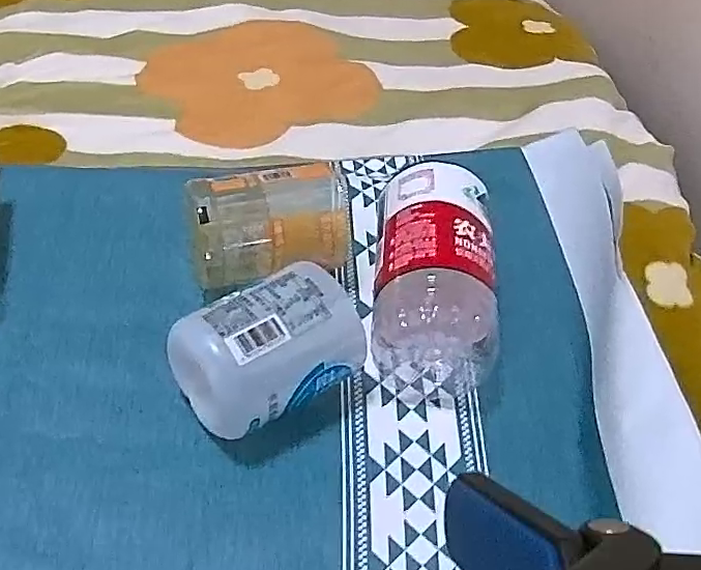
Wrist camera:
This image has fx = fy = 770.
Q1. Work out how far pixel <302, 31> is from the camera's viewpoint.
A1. About 981 millimetres.

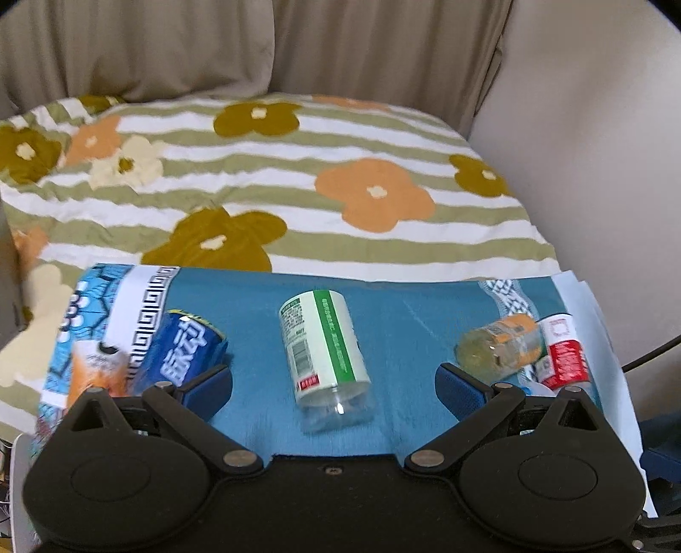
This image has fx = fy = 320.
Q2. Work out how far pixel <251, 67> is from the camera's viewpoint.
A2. About 860 millimetres.

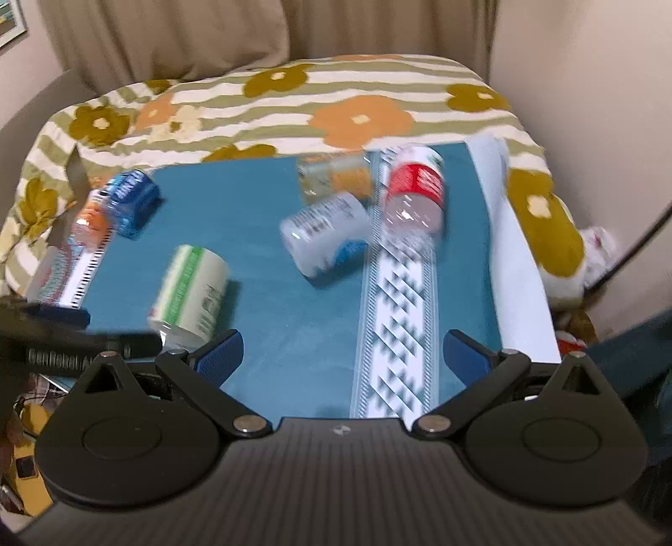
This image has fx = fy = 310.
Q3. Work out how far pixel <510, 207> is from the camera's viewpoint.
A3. About 266 millimetres.

